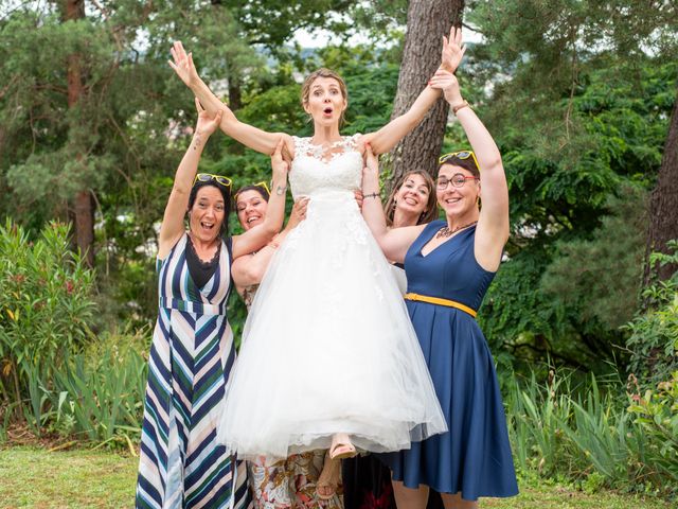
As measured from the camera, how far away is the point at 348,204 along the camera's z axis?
4.14 meters

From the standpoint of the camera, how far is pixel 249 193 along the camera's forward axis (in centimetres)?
470

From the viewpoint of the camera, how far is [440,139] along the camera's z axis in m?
7.11

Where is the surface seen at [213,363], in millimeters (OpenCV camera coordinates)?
(-625, 541, 4211)

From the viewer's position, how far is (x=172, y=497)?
4.11 meters

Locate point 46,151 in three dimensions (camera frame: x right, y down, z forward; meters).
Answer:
(-4.88, -1.72, 14.09)

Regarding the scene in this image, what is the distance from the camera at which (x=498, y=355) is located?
31.9 ft

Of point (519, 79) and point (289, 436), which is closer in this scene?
point (289, 436)

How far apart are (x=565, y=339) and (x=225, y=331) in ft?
25.8

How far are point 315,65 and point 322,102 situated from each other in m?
12.5

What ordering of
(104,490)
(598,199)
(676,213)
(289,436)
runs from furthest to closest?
(598,199), (676,213), (104,490), (289,436)

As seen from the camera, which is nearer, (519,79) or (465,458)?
(465,458)

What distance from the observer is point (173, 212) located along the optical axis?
426cm

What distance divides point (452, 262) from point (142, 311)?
11581 millimetres

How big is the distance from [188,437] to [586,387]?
5.96m

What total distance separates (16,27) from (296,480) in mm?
9753

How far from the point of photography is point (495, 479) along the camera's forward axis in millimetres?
3730

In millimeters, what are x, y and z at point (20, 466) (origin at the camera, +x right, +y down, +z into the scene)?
(-2396, 1591, 6363)

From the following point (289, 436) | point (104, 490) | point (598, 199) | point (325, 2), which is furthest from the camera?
point (325, 2)

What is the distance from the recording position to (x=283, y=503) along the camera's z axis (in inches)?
159

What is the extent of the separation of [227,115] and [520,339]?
354 inches

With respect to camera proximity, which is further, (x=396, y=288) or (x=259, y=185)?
(x=259, y=185)

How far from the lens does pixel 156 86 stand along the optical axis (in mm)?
13305
